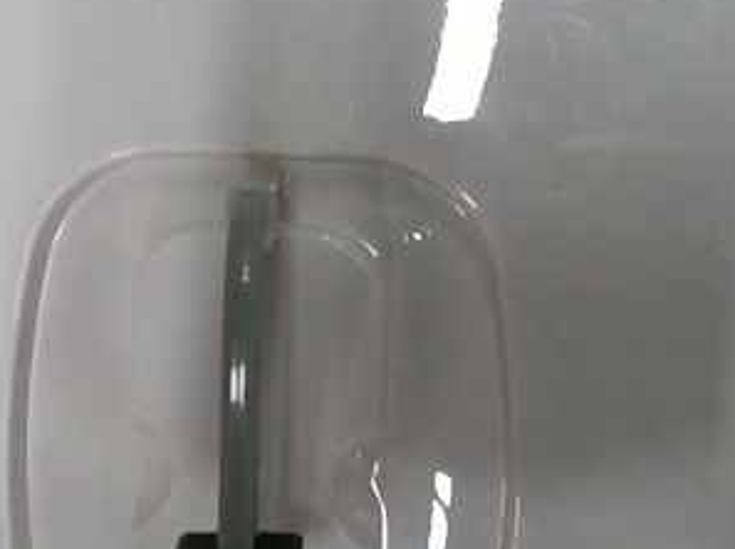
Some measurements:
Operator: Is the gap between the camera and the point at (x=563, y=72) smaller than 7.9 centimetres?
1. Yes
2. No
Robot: 2. No
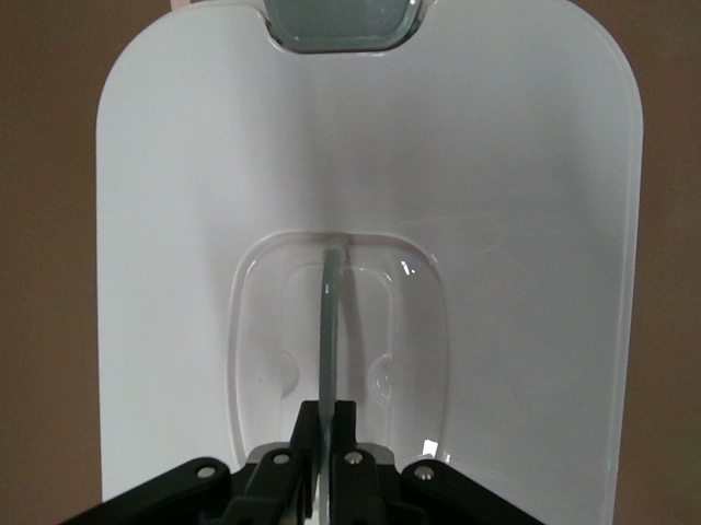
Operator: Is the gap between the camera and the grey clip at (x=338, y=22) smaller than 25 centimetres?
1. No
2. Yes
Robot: 2. Yes
